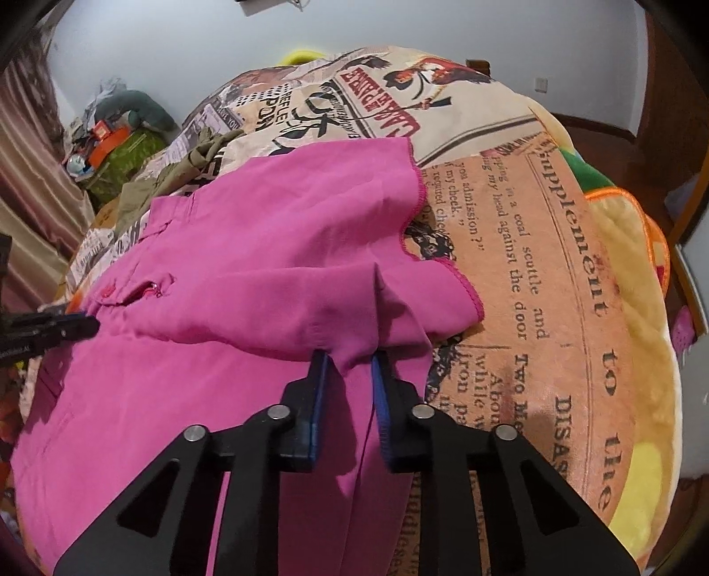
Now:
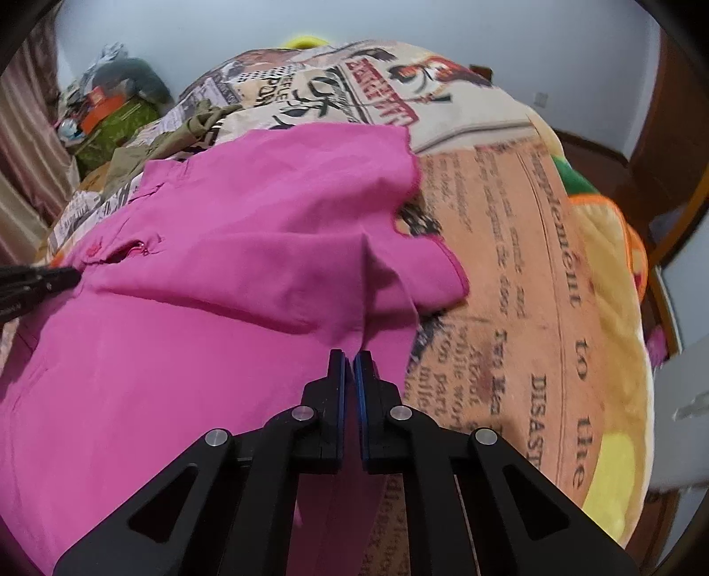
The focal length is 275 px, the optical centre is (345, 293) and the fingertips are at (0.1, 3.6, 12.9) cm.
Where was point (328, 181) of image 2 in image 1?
[333, 205]
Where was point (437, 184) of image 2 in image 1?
[445, 199]
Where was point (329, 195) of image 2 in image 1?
[334, 220]
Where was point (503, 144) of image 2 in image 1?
[510, 145]
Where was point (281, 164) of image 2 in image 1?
[284, 191]
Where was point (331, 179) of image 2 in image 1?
[335, 203]
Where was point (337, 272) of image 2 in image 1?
[348, 304]
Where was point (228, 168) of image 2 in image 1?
[233, 199]
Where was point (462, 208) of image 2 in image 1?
[472, 222]
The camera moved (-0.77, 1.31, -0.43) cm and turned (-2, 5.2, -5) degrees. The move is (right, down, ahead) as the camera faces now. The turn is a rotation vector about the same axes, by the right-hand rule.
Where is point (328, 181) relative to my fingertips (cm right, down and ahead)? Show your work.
Match in image 1: (333, 205)
Lens distortion: too large to triangulate
Estimated depth ≈ 16.0 cm
Right of the camera ≈ -1.1 cm
Down from the camera ≈ -6.9 cm
Offset = (right, down, depth) - fingertips = (-1.1, -6.9, 16.0) - (0.1, 3.6, 12.9) = (-1.2, -10.5, 3.1) cm
Between the fingers? no
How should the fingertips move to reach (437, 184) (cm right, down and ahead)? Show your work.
Match in image 1: (445, 199)
Lens distortion: too large to triangulate
Estimated depth ≈ 19.6 cm
Right of the camera ≈ 7.2 cm
Down from the camera ≈ -8.6 cm
Offset = (right, down, depth) - fingertips = (7.2, -8.6, 19.6) - (0.1, 3.6, 12.9) = (7.1, -12.2, 6.7) cm
Between the fingers? no
